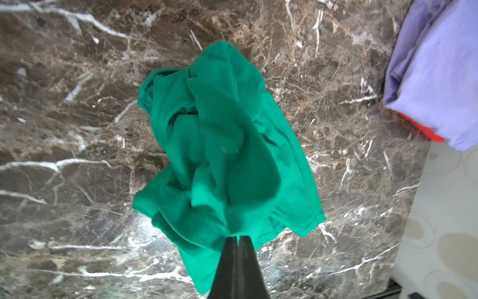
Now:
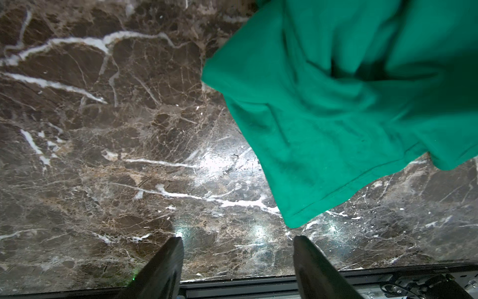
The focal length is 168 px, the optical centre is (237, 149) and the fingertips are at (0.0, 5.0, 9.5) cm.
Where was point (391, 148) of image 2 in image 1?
[264, 225]
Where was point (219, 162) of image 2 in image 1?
[140, 243]
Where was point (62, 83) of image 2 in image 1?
[8, 190]
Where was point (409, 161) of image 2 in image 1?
[279, 232]
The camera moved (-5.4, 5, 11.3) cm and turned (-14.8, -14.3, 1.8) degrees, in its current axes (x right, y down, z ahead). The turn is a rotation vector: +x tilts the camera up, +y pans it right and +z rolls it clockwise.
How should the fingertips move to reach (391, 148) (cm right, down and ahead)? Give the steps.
Match in image 1: (264, 225)
Lens distortion: small
Corrected for the turn = (264, 225) rotated by (14.8, 14.3, -1.8) degrees = (308, 179)
Disparity in x = 308 - 391 = -83 px
Pixels from centre = 308 - 237 = 71 px
Depth = (focal length * move right - pixels from centre * move ahead) / disparity = (168 * (-5.4) - 71 * 11.3) / (-83) = (-907.2 - 802.3) / (-83) = -1709.5 / (-83) = 20.6 cm
Right of the camera = (x - centre x) * depth / focal length = (391 - 237) * 20.6 / 168 = 18.9 cm
Down from the camera = (y - centre y) * depth / focal length = (148 - 149) * 20.6 / 168 = -0.1 cm
From the fingertips = (right, down, depth) - fingertips = (18.9, -0.1, 20.6) - (0.0, 5.0, 9.5) = (18.9, -5.1, 11.1) cm
Between the fingers? no
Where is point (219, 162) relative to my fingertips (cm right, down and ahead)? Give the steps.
Match in image 1: (140, 243)
Lens distortion: small, but non-square pixels can throw off triangulation
Depth ~ 20.2 cm
Right of the camera = (x - centre x) * depth / focal length = (219 - 237) * 20.2 / 168 = -2.2 cm
Down from the camera = (y - centre y) * depth / focal length = (162 - 149) * 20.2 / 168 = 1.6 cm
From the fingertips = (right, down, depth) - fingertips = (-2.2, 1.6, 20.2) - (0.0, 5.0, 9.5) = (-2.2, -3.4, 10.7) cm
Between the fingers? no
